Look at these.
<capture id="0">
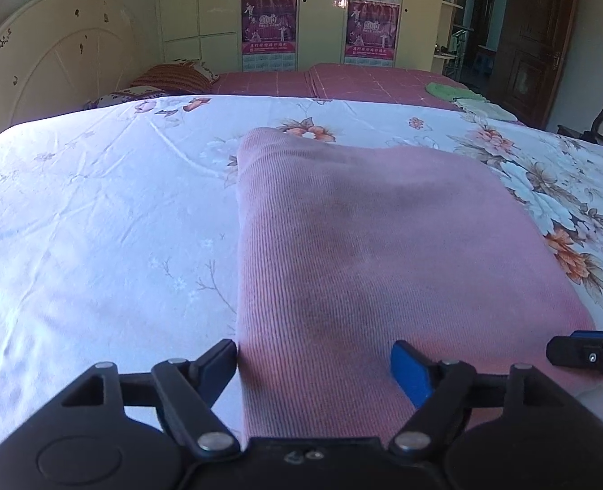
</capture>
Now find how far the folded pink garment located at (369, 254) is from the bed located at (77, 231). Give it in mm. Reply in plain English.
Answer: A straight line from the bed located at (77, 231) to the folded pink garment located at (369, 254) would be 246 mm long.
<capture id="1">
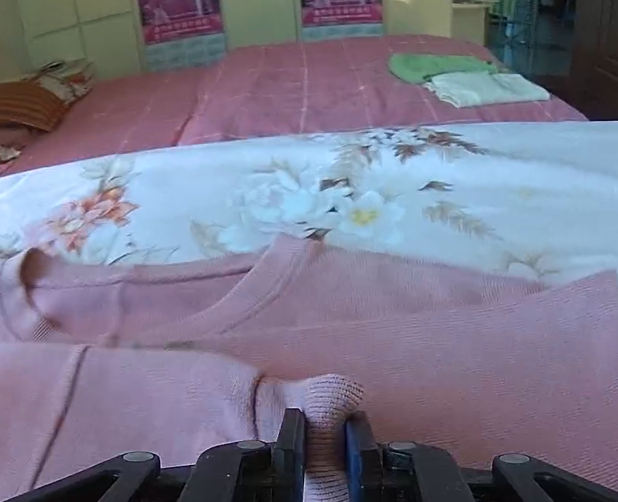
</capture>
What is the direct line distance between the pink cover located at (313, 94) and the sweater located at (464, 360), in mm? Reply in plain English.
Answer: Going straight from the pink cover located at (313, 94) to the sweater located at (464, 360) covers 1149 mm.
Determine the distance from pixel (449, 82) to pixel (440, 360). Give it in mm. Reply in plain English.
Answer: Pixel (449, 82) and pixel (440, 360) sit about 1198 mm from each other.
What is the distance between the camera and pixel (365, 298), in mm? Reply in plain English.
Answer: The range from the camera to pixel (365, 298) is 251 mm.
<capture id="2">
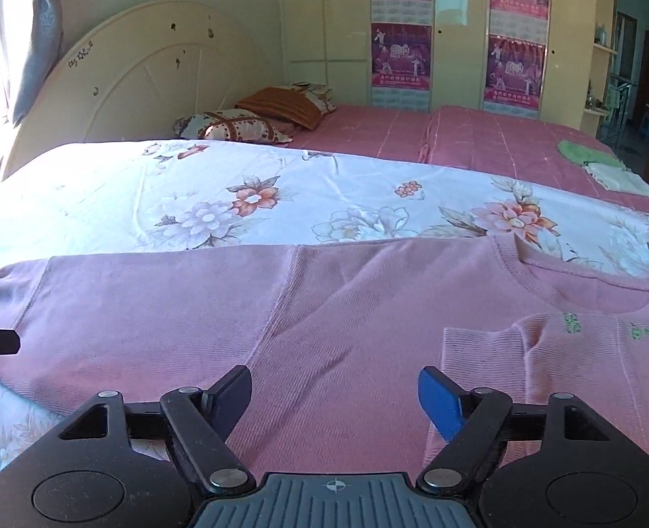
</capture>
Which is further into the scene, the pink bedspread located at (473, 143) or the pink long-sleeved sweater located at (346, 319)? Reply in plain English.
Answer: Ranking the pink bedspread located at (473, 143) and the pink long-sleeved sweater located at (346, 319) by depth, the farther comes out as the pink bedspread.
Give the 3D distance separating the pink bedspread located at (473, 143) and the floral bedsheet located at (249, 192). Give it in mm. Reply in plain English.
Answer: The Euclidean distance from the pink bedspread located at (473, 143) to the floral bedsheet located at (249, 192) measures 1097 mm.
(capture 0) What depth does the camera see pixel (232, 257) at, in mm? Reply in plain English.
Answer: The range from the camera to pixel (232, 257) is 239 mm.
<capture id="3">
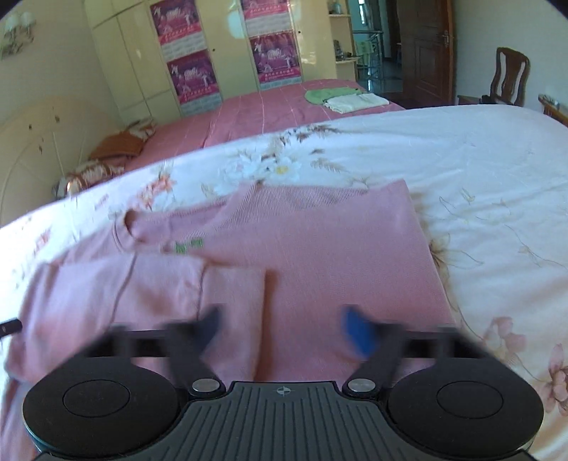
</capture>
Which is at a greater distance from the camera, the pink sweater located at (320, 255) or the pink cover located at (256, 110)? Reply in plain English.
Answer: Between the pink sweater located at (320, 255) and the pink cover located at (256, 110), the more distant from the lens is the pink cover.
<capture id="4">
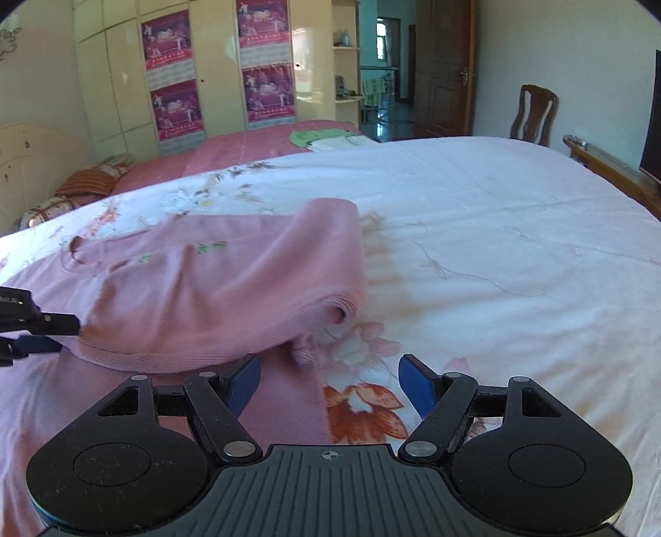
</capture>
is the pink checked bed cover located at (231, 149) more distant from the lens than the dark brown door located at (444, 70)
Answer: no
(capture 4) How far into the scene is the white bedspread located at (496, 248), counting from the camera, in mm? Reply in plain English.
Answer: The range from the camera to the white bedspread located at (496, 248) is 276 mm.
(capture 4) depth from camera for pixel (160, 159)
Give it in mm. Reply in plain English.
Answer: The depth of pixel (160, 159) is 1709 mm.
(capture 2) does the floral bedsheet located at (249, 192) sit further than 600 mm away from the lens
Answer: no
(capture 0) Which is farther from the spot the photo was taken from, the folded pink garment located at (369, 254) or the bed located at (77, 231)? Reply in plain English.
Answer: Of the folded pink garment located at (369, 254) and the bed located at (77, 231), the camera is farther from the bed.
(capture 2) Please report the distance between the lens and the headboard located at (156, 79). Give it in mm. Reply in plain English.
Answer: The headboard located at (156, 79) lies at roughly 1143 mm from the camera.
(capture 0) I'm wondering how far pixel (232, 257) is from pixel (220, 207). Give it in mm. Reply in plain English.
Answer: The straight-line distance between pixel (220, 207) and pixel (232, 257) is 63 mm.
